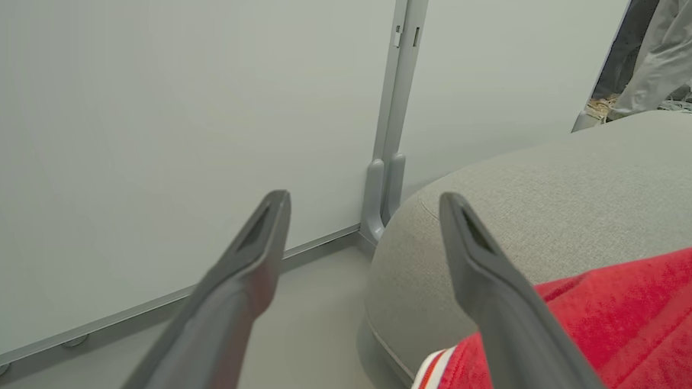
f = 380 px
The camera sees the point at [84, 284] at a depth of 52 cm.
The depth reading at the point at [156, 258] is 57 cm.
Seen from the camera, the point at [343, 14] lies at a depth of 56 cm.
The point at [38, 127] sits 40 cm from the camera.
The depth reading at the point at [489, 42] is 80 cm.
